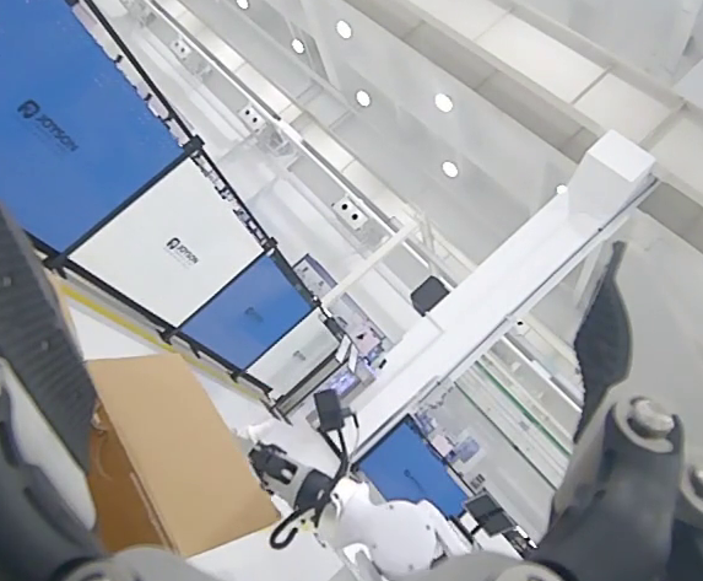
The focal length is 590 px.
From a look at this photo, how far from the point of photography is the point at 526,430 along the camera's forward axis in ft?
27.86

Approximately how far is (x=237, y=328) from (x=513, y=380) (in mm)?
4721

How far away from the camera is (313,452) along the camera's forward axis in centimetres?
656.6

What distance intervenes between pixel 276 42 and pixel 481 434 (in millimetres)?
6699

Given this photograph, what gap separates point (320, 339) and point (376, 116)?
4.23 m

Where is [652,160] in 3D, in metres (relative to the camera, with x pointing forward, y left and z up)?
(6.665, -3.404, 1.473)

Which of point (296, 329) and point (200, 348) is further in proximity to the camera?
point (296, 329)

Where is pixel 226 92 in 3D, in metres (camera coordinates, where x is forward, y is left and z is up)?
(8.185, 1.805, 2.874)

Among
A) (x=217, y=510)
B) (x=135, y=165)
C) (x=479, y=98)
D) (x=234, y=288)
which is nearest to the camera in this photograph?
(x=217, y=510)

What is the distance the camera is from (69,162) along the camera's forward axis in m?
2.91

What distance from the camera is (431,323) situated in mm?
7865

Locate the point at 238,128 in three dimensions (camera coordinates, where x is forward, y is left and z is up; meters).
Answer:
(8.199, 1.613, 2.337)

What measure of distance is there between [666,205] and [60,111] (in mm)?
7085

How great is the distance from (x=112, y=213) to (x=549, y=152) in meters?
6.01

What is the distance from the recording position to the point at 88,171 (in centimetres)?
303.0

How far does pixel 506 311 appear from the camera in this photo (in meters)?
7.71

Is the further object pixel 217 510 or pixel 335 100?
pixel 335 100

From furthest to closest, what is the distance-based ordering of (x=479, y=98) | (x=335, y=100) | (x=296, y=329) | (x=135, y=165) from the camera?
1. (x=335, y=100)
2. (x=479, y=98)
3. (x=296, y=329)
4. (x=135, y=165)

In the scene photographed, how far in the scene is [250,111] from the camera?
26.796ft

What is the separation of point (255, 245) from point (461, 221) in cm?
493.2

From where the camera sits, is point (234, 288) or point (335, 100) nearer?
point (234, 288)

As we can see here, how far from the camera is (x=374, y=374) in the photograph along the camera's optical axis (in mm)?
7847

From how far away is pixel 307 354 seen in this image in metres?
6.87
